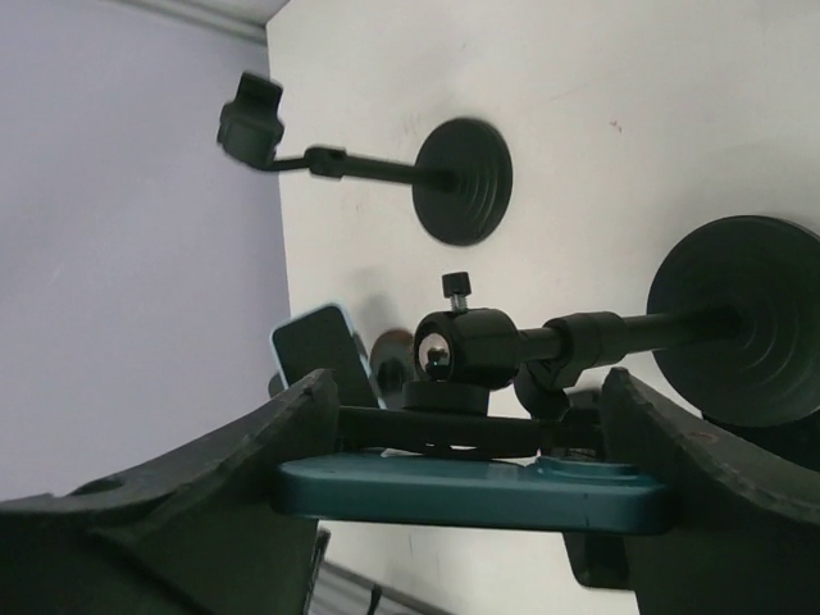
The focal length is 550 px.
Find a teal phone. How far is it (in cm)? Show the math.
Position in the image: (473, 500)
Edge pixels: (277, 484), (673, 498)
Span in pixels = sqrt((673 - 277)^2 + (498 - 484)^2) = 396 px
Actual span: about 6.7 cm
Distance = focal length * actual span / span in pixels = 550 * 6.7 / 396 = 9.3 cm
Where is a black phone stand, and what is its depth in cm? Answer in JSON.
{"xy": [756, 320], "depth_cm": 28.3}
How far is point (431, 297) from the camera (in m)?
0.55
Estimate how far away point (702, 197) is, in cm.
35.6
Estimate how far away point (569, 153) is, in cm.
42.4
